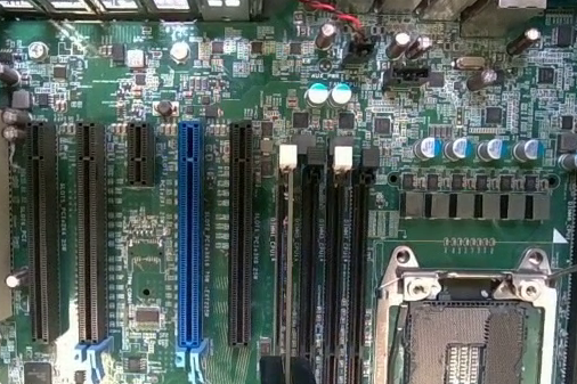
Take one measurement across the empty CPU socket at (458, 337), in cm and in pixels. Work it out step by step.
True span ≈ 7.7 cm
Edge pixels: (375, 335), (554, 340)
Span in pixels = √((554 - 375)² + (340 - 335)²) = 179 px
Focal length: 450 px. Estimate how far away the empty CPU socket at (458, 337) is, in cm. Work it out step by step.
Distance from the camera = focal length × true span / span in pixels = 450 × 7.7 / 179 = 19.4 cm
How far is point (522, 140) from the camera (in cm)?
18.3
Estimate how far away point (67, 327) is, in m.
0.191
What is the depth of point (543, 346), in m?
0.189
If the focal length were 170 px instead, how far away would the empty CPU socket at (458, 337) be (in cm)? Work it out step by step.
Distance from the camera = focal length × true span / span in pixels = 170 × 7.7 / 179 = 7.3 cm
